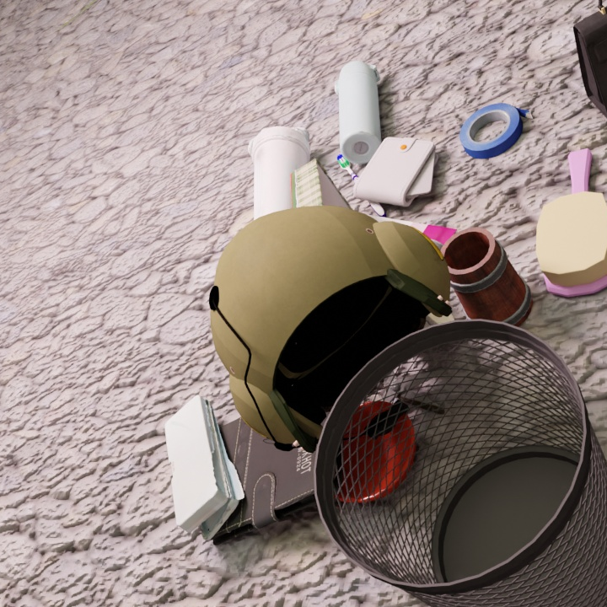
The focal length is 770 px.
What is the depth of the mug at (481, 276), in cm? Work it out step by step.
Edge pixels: (456, 233), (517, 326)
Real size across the line of sight ~ 12.9 cm
Apparent size = sqrt((517 - 456)**2 + (326 - 233)**2) = 111 px
Distance from the camera = focal length * real size / apparent size = 770 * 12.9 / 111 = 89.5 cm
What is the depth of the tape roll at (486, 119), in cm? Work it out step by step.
Edge pixels: (460, 131), (522, 130)
Real size across the line of sight ~ 8.9 cm
Apparent size = sqrt((522 - 460)**2 + (131 - 130)**2) = 62 px
Distance from the camera = focal length * real size / apparent size = 770 * 8.9 / 62 = 110.5 cm
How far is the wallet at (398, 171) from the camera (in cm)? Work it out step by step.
Edge pixels: (354, 181), (431, 181)
Real size across the line of sight ~ 11.3 cm
Apparent size = 431 - 354 = 77 px
Distance from the camera = focal length * real size / apparent size = 770 * 11.3 / 77 = 113.0 cm
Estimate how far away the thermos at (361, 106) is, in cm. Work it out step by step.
Edge pixels: (355, 60), (360, 165)
Real size across the line of sight ~ 17.0 cm
Apparent size = sqrt((360 - 355)**2 + (165 - 60)**2) = 105 px
Distance from the camera = focal length * real size / apparent size = 770 * 17.0 / 105 = 124.7 cm
